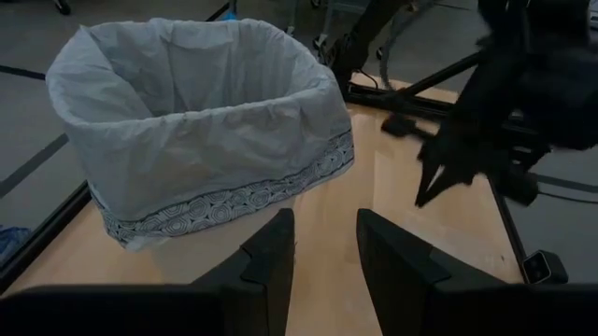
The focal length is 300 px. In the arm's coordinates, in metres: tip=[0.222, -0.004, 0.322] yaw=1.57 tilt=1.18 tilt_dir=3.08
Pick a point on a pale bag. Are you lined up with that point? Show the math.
Pale bag: pixel (187, 140)
Where the gripper would land if lowered straight down: below the picture
Gap right in the picture ≈ -0.087 m
Gap up in the picture ≈ 0.112 m
Picture right, in the arm's axes = (cos(yaw), sin(yaw)) = (cos(1.57), sin(1.57)) = (0.001, 1.000)
Picture up, in the arm's axes = (-sin(yaw), cos(yaw)) = (-1.000, 0.001)
Move = gap right × picture right + gap up × picture up = -0.087 × (0.001, 1.000) + 0.112 × (-1.000, 0.001) = (-0.112, -0.087) m
Target = tip + move = (0.222, -0.004) + (-0.112, -0.087) = (0.110, -0.091) m
Distance to move = √((-0.112)² + (-0.087)²) = 0.142 m
Lined up (within 0.02 m)? 0.142 ≥ 0.02, so no
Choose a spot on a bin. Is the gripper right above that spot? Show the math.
Bin: pixel (207, 159)
Where the gripper would land if lowered straight down: below the picture
Gap right in the picture ≈ -0.075 m
Gap up in the picture ≈ 0.116 m
Picture right, in the arm's axes = (cos(yaw), sin(yaw)) = (cos(1.57), sin(1.57)) = (0.001, 1.000)
Picture up, in the arm's axes = (-sin(yaw), cos(yaw)) = (-1.000, 0.001)
Move = gap right × picture right + gap up × picture up = -0.075 × (0.001, 1.000) + 0.116 × (-1.000, 0.001) = (-0.116, -0.075) m
Target = tip + move = (0.222, -0.004) + (-0.116, -0.075) = (0.106, -0.079) m
Distance to move = √((-0.116)² + (-0.075)²) = 0.138 m
Lined up (within 0.02 m)? 0.138 ≥ 0.02, so no
